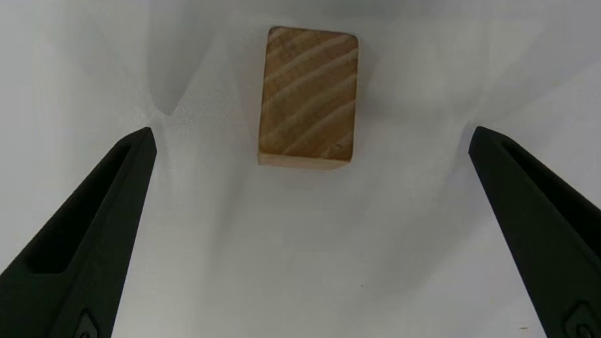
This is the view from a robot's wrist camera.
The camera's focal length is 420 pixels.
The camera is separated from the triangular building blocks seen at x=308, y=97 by 0.112 meters.
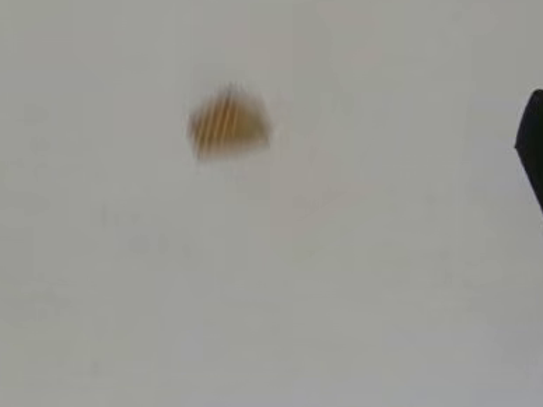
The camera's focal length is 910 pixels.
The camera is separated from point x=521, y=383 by 0.501 meters.
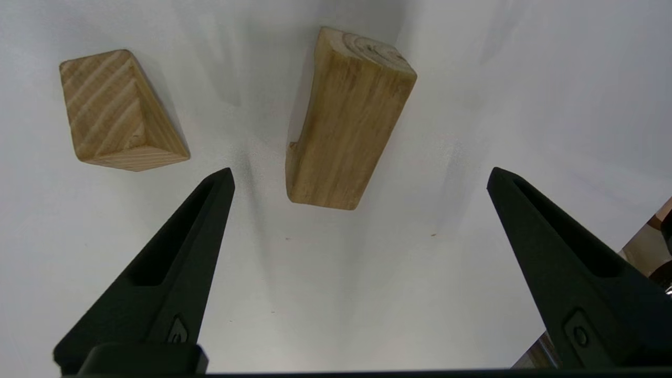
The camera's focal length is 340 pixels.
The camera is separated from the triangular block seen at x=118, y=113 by 0.116 meters.
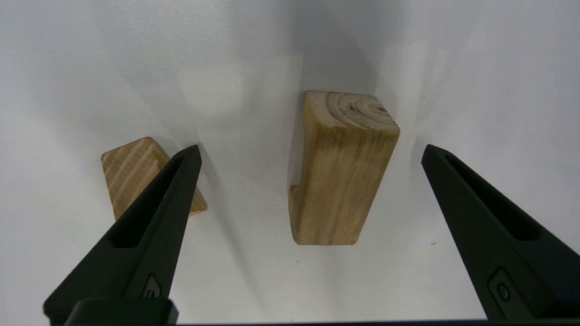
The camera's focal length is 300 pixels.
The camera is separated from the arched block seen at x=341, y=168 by 0.107 meters.
